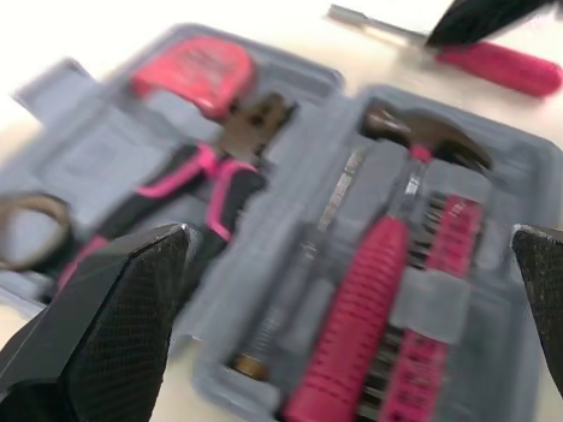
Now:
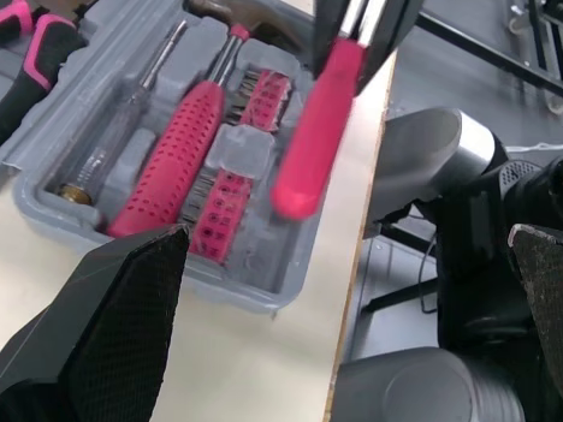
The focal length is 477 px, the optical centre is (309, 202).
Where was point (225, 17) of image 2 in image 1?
[403, 138]
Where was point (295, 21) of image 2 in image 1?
[482, 133]
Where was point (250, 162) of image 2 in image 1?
[443, 320]
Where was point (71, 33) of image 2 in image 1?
[252, 177]
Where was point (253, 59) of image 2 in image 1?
[437, 184]
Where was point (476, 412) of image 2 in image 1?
out of view
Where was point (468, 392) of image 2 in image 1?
out of view
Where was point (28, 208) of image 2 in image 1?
[206, 389]
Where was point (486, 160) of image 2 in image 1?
out of view
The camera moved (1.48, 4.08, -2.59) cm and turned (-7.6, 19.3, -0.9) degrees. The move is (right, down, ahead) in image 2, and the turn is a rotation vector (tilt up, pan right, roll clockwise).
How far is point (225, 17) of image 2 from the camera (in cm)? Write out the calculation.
In image 1: (403, 138)
Lens distortion: small
With the camera's turn undone = (403, 138) rotated by (7.6, -19.3, 0.9) degrees = (242, 73)
Shift in y = 73 - 17 = 56 px
Pixels from centre = 73 - 202 = -129 px
Depth = (focal length × move down - pixels from centre × move ahead) / shift = (477 × 4.08 - (-129) × (-2.59)) / 56 = (1946.16 - 334.11) / 56 = 1612.05 / 56 = 28.8 cm
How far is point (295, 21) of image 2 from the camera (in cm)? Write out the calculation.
In image 1: (482, 133)
Lens distortion: small
With the camera's turn undone = (482, 133) rotated by (7.6, -19.3, 0.9) degrees = (318, 74)
Shift in y = 74 - 21 = 53 px
Pixels from centre = 74 - 202 = -128 px
Depth = (focal length × move down - pixels from centre × move ahead) / shift = (477 × 4.08 - (-128) × (-2.59)) / 53 = (1946.16 - 331.52) / 53 = 1614.64 / 53 = 30.5 cm
